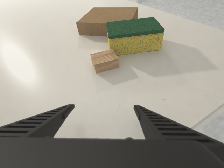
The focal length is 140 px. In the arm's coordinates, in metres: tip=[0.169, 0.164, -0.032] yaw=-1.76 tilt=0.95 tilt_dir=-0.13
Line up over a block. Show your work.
Block: at (105, 61)
Going straight down, the gripper lands at: (105, 115)
Gap right in the image: about -0.003 m
Gap up in the image: about 0.087 m
Image right, in the arm's axes = (cos(yaw), sin(yaw)) = (cos(-1.76), sin(-1.76)) = (-0.188, -0.982)
Image up, in the arm's axes = (-sin(yaw), cos(yaw)) = (0.982, -0.188)
Move = gap right * image right + gap up * image up = -0.003 * (-0.188, -0.982) + 0.087 * (0.982, -0.188) = (0.086, -0.013) m
New position = tip + move = (0.169, 0.164) + (0.086, -0.013) = (0.255, 0.151) m
Length of the move = sqrt(0.086^2 + (-0.013)^2) = 0.087 m
Lined up to begin with (within 0.02 m)? 0.087 >= 0.02, so no
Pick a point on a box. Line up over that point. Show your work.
Box: at (102, 16)
Going straight down, the gripper lands at: (105, 115)
Gap right in the image: about -0.017 m
Gap up in the image: about 0.248 m
Image right, in the arm's axes = (cos(yaw), sin(yaw)) = (cos(-1.76), sin(-1.76)) = (-0.188, -0.982)
Image up, in the arm's axes = (-sin(yaw), cos(yaw)) = (0.982, -0.188)
Move = gap right * image right + gap up * image up = -0.017 * (-0.188, -0.982) + 0.248 * (0.982, -0.188) = (0.247, -0.030) m
New position = tip + move = (0.169, 0.164) + (0.247, -0.030) = (0.416, 0.134) m
Length of the move = sqrt(0.247^2 + (-0.030)^2) = 0.249 m
Lined up to begin with (within 0.02 m)? 0.249 >= 0.02, so no
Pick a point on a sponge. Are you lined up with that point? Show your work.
Sponge: at (135, 35)
Going straight down, the gripper lands at: (105, 115)
Gap right in the image: about 0.047 m
Gap up in the image: about 0.129 m
Image right, in the arm's axes = (cos(yaw), sin(yaw)) = (cos(-1.76), sin(-1.76)) = (-0.188, -0.982)
Image up, in the arm's axes = (-sin(yaw), cos(yaw)) = (0.982, -0.188)
Move = gap right * image right + gap up * image up = 0.047 * (-0.188, -0.982) + 0.129 * (0.982, -0.188) = (0.118, -0.070) m
New position = tip + move = (0.169, 0.164) + (0.118, -0.070) = (0.287, 0.094) m
Length of the move = sqrt(0.118^2 + (-0.070)^2) = 0.137 m
Lined up (within 0.02 m)? 0.137 >= 0.02, so no
